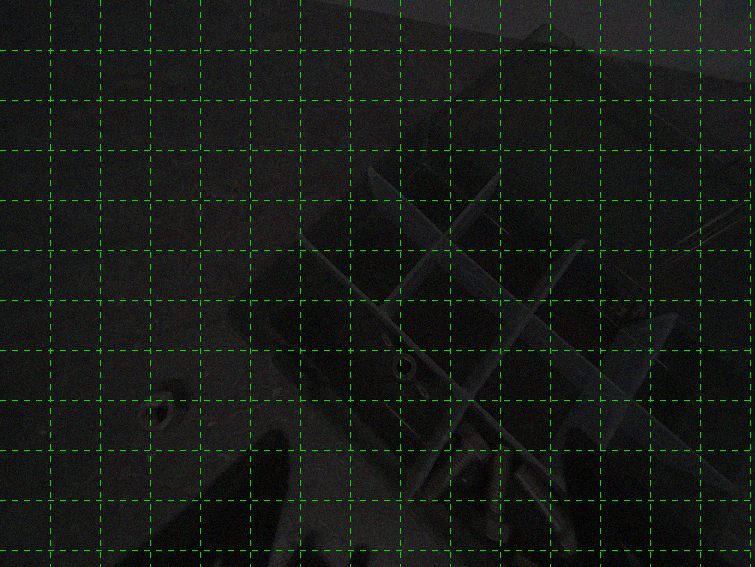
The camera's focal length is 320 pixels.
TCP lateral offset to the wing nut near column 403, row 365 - 1.3 cm to the left
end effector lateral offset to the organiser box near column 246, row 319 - 11.6 cm to the left
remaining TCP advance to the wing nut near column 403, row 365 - 11.6 cm
